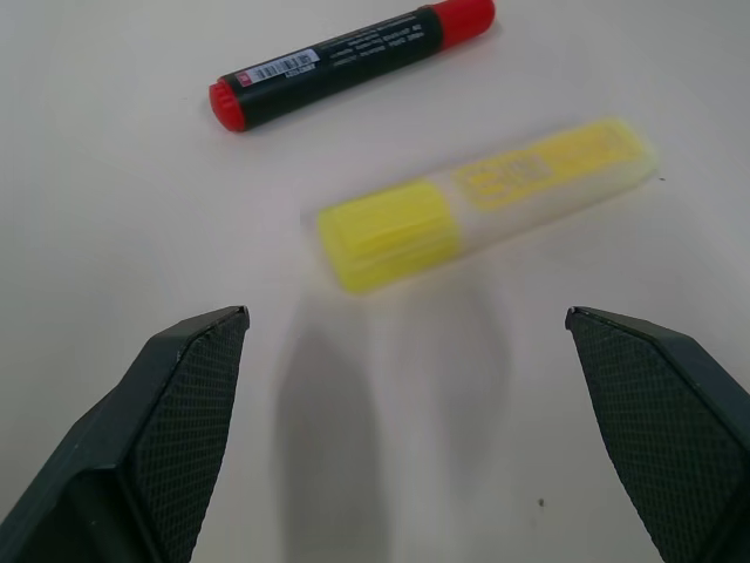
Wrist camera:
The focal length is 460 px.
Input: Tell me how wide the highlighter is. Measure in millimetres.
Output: Looks like 25 mm.
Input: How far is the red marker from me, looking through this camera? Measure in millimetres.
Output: Maybe 164 mm.
